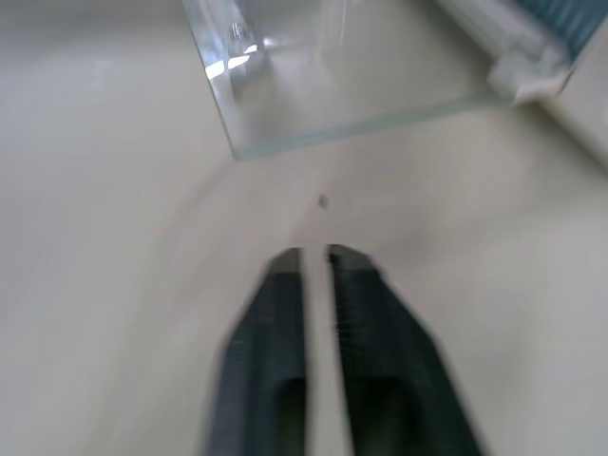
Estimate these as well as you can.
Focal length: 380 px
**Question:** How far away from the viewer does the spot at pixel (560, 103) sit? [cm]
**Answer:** Measured from the camera, the spot at pixel (560, 103) is 15.7 centimetres away.

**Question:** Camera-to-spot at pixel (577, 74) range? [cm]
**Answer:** The spot at pixel (577, 74) is at a depth of 14.8 centimetres.

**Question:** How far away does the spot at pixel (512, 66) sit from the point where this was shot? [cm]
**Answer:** From where the picture was taken, the spot at pixel (512, 66) is about 15.8 centimetres away.

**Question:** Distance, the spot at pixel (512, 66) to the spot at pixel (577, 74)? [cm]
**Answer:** The distance of the spot at pixel (512, 66) from the spot at pixel (577, 74) is about 2.4 centimetres.

